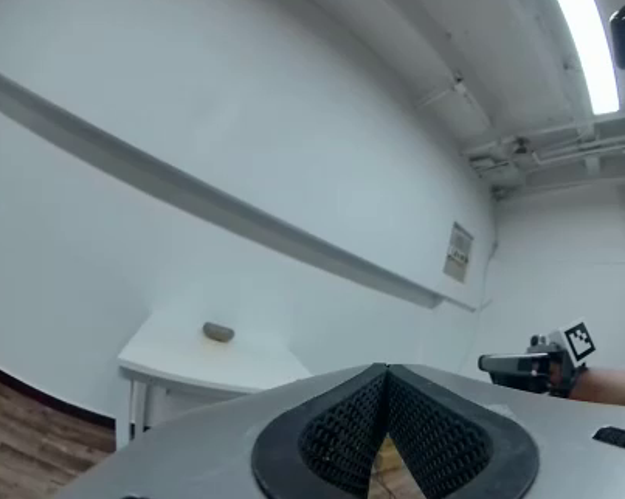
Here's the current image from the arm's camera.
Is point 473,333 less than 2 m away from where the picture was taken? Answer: Nope.
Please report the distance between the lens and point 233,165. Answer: About 1.36 m.
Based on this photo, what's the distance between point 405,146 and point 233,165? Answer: Best guess: 1.48 m.
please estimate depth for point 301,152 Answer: The depth is 1.53 m.
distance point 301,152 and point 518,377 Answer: Looks like 1.60 m.
